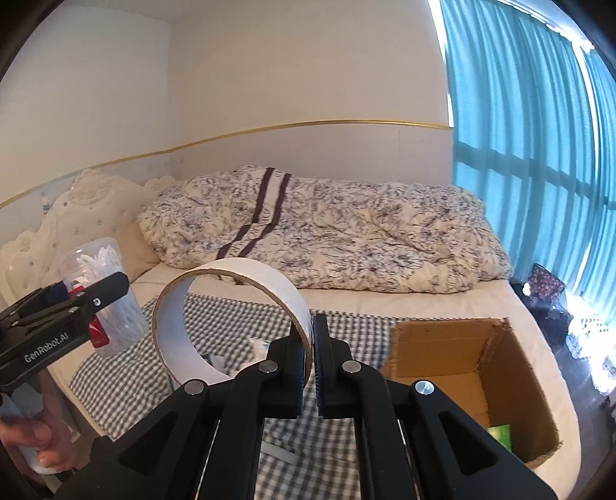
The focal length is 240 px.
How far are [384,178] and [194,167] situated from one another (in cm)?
138.3

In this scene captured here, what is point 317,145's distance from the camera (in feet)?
4.340

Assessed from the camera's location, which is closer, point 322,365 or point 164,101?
point 322,365

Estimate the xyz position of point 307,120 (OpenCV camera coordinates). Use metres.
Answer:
(-0.001, -0.843, 1.281)

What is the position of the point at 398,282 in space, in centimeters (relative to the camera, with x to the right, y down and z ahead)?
(27.0, 7.2, 67.0)

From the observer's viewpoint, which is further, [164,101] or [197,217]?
[164,101]

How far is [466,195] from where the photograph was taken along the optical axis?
85.1cm

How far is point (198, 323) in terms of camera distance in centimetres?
62.2

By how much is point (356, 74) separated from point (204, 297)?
1.412m

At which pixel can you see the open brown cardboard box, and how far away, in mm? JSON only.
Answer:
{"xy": [496, 369], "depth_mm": 300}

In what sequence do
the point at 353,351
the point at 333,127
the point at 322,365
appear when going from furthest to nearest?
the point at 333,127 → the point at 353,351 → the point at 322,365

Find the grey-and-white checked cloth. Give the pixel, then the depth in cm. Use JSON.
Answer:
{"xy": [231, 322], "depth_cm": 62.6}

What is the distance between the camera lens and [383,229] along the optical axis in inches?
35.03

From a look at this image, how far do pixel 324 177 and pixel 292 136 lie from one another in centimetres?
33.2

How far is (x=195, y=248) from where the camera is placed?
0.897 metres

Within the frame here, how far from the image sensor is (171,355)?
0.390 ft

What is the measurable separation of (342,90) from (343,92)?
0.018m

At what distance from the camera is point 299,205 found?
1131 mm

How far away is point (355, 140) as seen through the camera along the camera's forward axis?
1.254m
